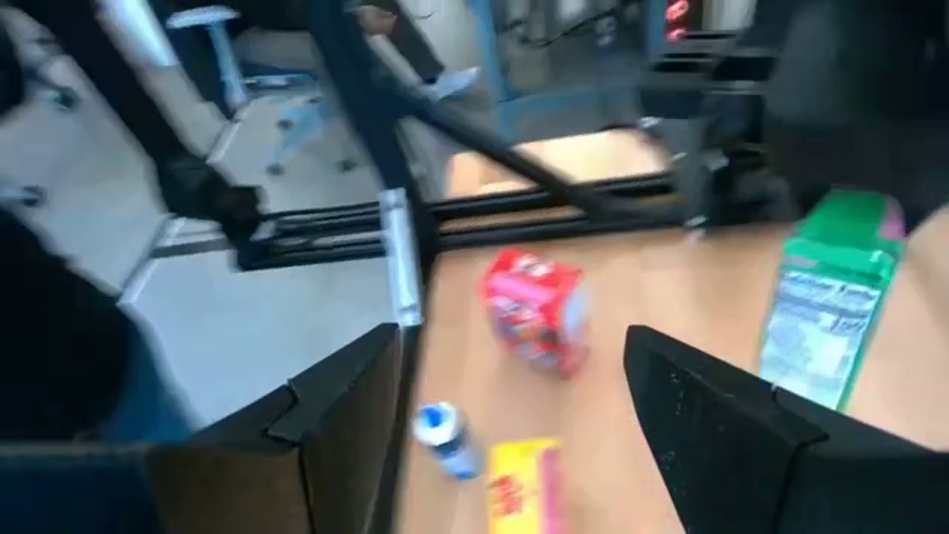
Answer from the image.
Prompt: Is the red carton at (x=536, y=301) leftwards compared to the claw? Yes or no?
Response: No

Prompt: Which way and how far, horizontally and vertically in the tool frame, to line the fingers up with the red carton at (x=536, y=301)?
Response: 39 mm right / 106 mm down

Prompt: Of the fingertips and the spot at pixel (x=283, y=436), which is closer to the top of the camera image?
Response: The fingertips

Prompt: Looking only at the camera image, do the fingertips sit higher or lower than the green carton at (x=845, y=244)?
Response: Lower

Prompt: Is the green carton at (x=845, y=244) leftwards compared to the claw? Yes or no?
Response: No

